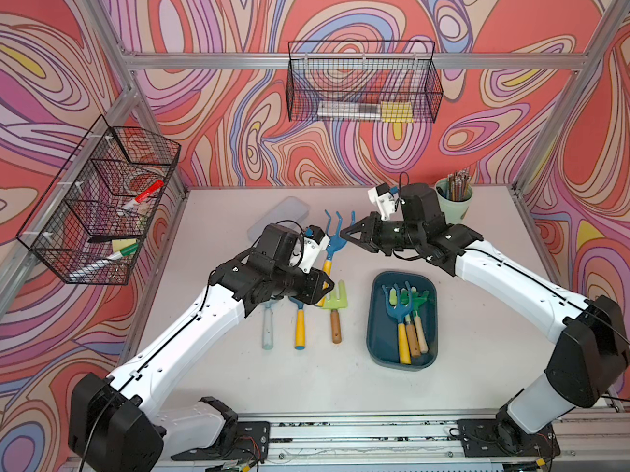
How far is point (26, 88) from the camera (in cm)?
64.6
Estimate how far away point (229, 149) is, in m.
1.153
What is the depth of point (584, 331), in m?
0.436
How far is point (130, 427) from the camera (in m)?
0.379
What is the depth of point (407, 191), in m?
0.643
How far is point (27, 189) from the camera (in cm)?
65.6
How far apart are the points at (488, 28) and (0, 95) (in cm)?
101.8
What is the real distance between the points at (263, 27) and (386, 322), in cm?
80.7
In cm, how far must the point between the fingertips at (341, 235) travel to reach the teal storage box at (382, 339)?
29.2
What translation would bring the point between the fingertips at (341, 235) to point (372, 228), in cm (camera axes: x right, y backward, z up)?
5.8, 9.3, 1.9
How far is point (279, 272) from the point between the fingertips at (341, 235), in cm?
19.4
